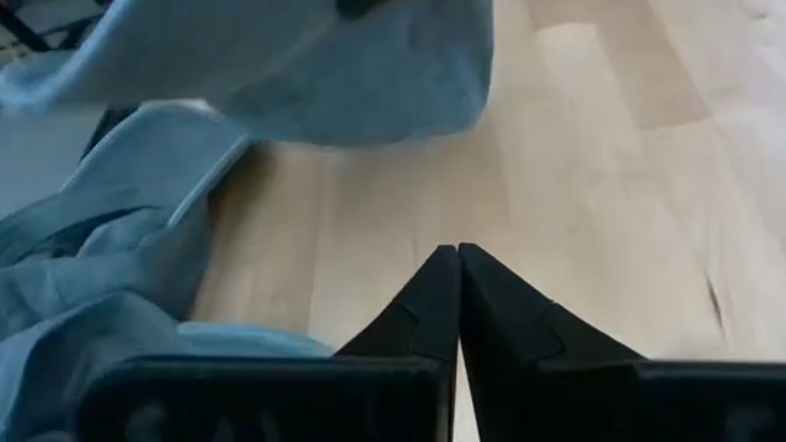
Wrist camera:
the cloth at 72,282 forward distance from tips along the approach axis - 15.6 cm.
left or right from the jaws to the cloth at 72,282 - Left.
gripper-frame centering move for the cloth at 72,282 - Left 22.3 cm; down 10.1 cm.
